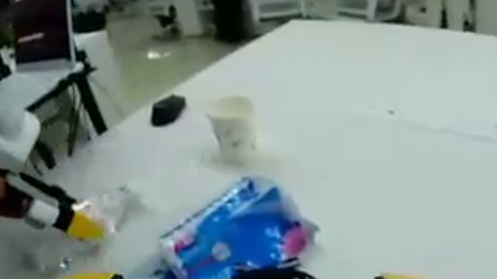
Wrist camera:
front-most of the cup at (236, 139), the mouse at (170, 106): the cup
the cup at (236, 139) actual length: 0.10 m
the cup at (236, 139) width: 0.06 m
